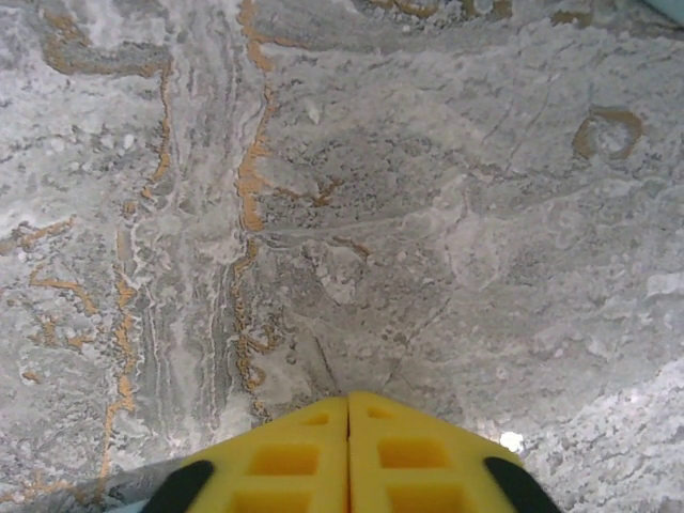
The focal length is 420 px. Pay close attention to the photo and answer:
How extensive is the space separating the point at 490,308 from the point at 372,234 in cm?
3.1

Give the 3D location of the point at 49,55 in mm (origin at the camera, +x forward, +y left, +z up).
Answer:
(82, 58, 40)

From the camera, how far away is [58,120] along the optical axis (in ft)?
0.276

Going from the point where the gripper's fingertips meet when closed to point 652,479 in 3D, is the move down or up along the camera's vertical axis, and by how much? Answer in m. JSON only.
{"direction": "down", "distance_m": 0.018}

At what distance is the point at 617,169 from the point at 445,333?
5.0cm

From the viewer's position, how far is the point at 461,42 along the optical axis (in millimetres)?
83

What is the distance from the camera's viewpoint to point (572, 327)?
92 millimetres

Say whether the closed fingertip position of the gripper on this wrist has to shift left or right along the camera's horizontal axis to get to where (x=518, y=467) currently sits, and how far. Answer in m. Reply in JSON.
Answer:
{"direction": "right", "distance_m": 0.025}

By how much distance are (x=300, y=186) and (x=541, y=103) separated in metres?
0.052

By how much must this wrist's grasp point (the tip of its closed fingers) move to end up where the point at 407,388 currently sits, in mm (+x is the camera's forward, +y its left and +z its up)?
(1, -13, 6)

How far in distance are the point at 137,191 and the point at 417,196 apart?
5.8 cm

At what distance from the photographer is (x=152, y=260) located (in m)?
0.089

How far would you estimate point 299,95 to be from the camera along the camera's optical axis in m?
0.084

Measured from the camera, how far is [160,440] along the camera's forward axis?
0.095 m

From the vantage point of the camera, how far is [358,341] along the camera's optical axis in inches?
3.63

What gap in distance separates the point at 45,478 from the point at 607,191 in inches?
5.58

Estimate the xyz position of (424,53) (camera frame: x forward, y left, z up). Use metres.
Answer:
(0.083, -0.016, 0.041)

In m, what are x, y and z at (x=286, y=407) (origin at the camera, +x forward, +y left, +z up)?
(0.094, 0.013, -0.034)

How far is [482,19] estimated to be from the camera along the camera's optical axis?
82mm

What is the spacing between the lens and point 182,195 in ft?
0.284

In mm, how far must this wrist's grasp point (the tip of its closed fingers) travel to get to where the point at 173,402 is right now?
40
